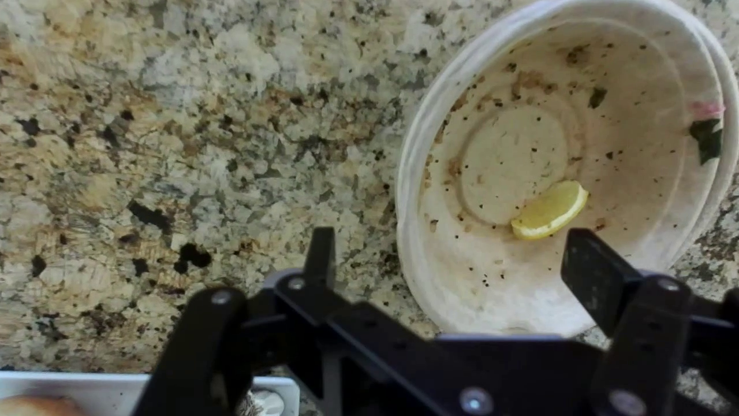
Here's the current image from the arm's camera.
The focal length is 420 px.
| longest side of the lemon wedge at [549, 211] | 5.5 cm |
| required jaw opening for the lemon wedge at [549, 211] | 2.7 cm |
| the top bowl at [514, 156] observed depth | 28.0 cm |
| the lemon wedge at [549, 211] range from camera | 28.9 cm |
